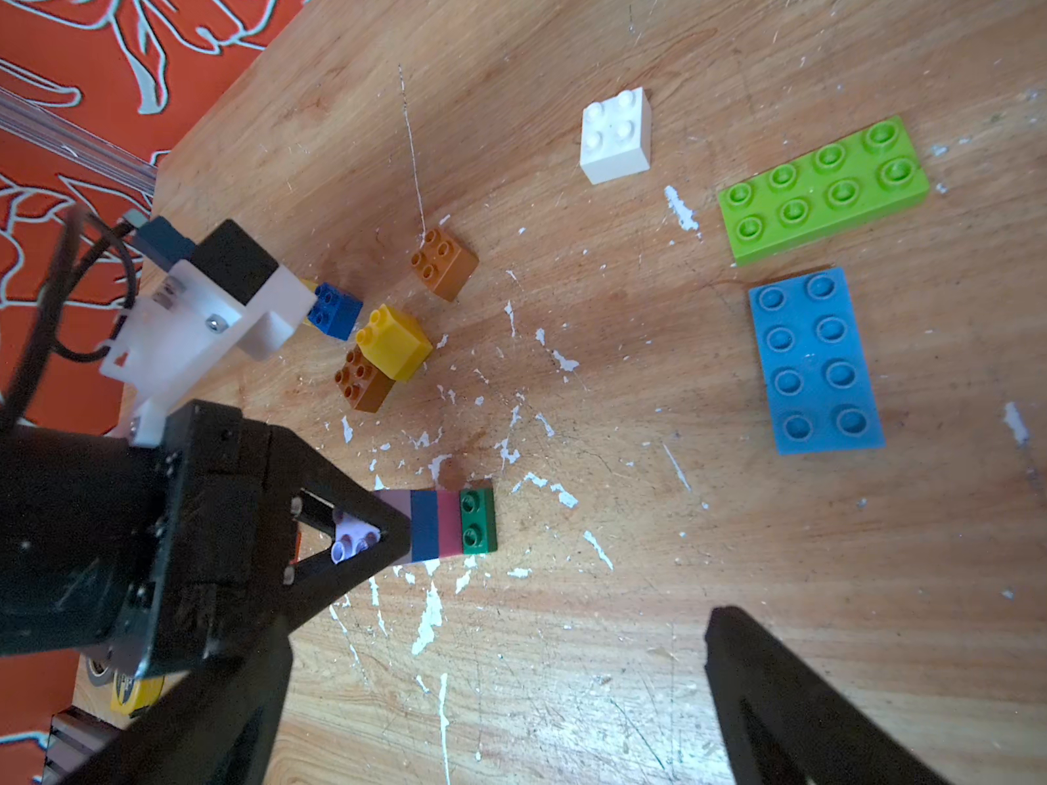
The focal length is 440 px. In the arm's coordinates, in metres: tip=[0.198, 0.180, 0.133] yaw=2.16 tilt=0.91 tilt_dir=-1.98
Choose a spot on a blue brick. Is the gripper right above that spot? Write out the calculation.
Blue brick: pixel (822, 405)
Spot straight below the gripper: (658, 571)
Offset right in the image ≈ 0.067 m
Offset up in the image ≈ 0.060 m
Image right, in the arm's axes = (cos(yaw), sin(yaw)) = (cos(2.16), sin(2.16)) = (-0.556, 0.831)
Image up, in the arm's axes = (-sin(yaw), cos(yaw)) = (-0.831, -0.556)
Move = offset right × image right + offset up × image up = 0.067 × (-0.556, 0.831) + 0.060 × (-0.831, -0.556) = (-0.087, 0.022) m
New position = tip + move = (0.198, 0.180) + (-0.087, 0.022) = (0.111, 0.202) m
Distance to move = √((-0.087)² + 0.022²) = 0.090 m
Lined up (within 0.02 m)? 0.090 ≥ 0.02, so no
